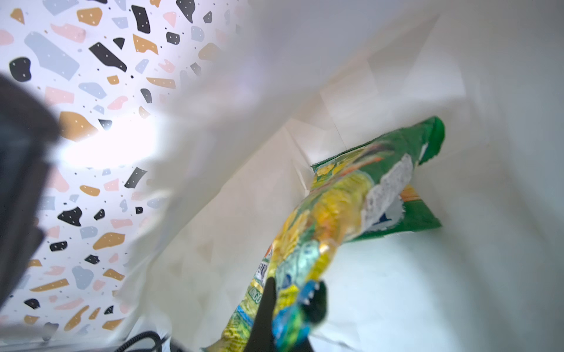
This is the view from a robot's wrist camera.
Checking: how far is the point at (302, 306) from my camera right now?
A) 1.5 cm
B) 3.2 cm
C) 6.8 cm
C
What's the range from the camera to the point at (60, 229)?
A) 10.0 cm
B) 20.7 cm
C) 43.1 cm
C
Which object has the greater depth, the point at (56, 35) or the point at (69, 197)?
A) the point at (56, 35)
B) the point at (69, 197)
B
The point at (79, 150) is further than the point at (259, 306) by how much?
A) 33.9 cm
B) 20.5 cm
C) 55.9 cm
A
